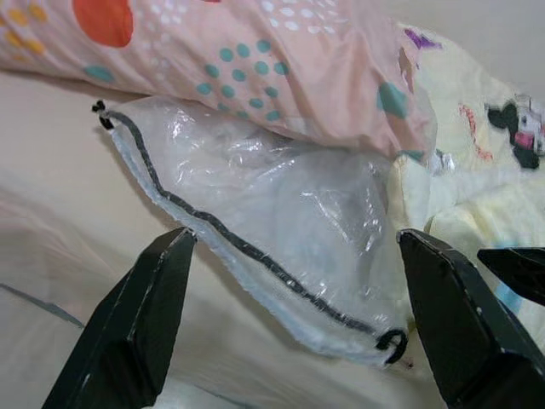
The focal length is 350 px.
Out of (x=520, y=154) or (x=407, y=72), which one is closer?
(x=407, y=72)

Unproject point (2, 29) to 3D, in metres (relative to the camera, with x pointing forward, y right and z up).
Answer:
(0.345, -0.275, 0.173)

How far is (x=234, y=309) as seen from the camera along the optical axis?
343mm

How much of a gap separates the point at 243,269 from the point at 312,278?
64mm

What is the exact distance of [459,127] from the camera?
594 millimetres

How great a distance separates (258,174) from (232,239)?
3.31 inches

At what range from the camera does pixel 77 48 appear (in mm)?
351

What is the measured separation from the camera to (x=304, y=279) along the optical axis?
0.320 metres

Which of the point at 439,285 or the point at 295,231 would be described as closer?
the point at 439,285

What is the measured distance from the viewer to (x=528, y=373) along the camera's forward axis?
0.208 ft

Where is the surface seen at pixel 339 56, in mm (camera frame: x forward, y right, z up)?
(356, 63, 150)

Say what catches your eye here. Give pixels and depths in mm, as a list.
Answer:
- dark zipper strip (250,248): 313 mm

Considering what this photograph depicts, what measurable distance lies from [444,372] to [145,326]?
0.069 m

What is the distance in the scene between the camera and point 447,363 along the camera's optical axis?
0.080 meters

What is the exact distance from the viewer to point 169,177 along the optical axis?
0.331 meters

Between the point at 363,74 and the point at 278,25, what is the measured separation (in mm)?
98

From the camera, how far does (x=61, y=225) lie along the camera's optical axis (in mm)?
329

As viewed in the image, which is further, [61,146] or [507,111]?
[507,111]
